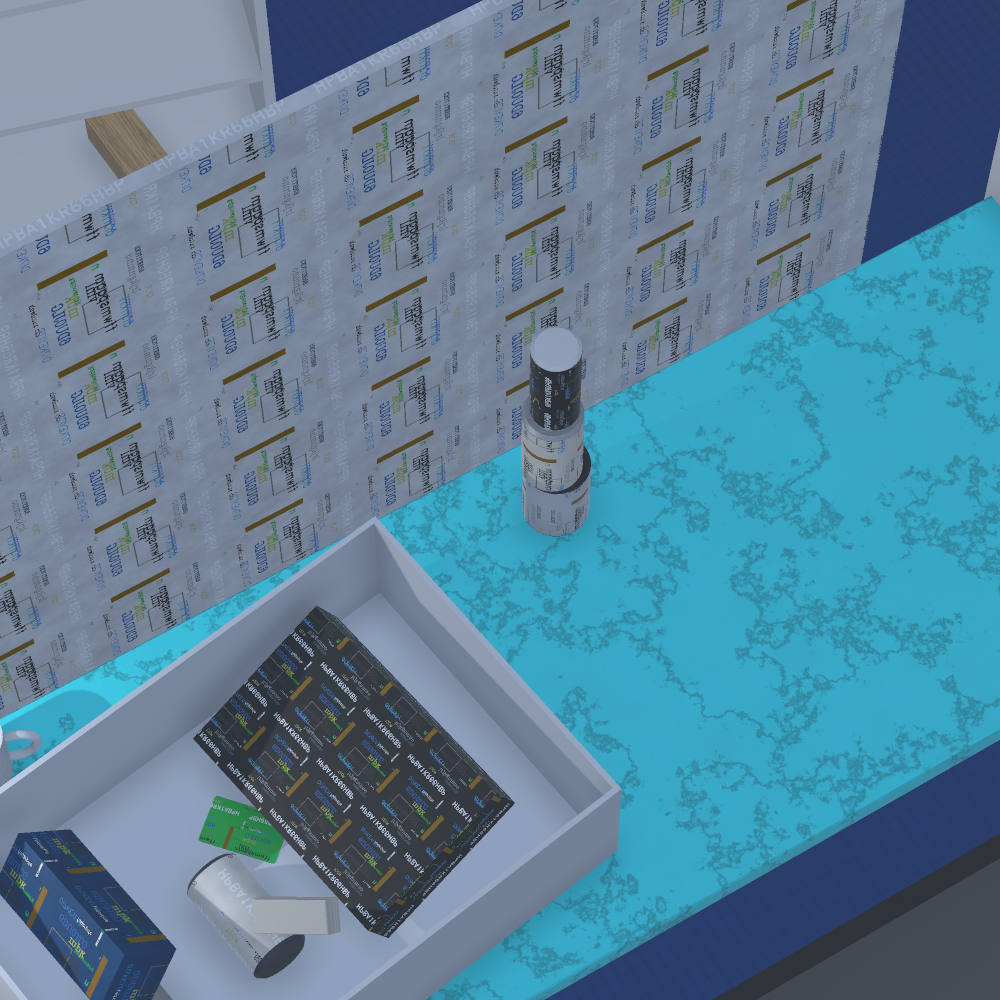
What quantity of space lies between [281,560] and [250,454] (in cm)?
30.2

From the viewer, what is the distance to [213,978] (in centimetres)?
365.3

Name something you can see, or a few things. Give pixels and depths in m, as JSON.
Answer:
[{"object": "can", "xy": [551, 452], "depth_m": 3.706}]

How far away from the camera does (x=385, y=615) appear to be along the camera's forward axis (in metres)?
3.84

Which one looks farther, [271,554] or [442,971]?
[271,554]

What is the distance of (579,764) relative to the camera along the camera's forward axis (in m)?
3.62

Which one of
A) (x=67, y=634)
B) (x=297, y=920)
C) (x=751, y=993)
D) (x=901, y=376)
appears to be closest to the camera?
(x=751, y=993)

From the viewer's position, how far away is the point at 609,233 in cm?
416.6

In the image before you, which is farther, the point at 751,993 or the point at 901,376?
the point at 901,376

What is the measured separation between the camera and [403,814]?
142.33 inches

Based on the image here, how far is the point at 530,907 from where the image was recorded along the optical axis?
3.66 meters

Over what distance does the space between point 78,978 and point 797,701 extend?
0.83 m

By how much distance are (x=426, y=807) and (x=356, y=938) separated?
17.2 centimetres

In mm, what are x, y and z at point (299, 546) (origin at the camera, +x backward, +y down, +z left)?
(-4395, 58, 249)

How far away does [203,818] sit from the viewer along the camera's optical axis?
147.01 inches

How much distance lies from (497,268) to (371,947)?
0.85 m

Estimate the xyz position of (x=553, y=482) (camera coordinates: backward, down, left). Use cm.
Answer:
(-376.6, -1.9, -5.7)

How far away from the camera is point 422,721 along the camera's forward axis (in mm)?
3634
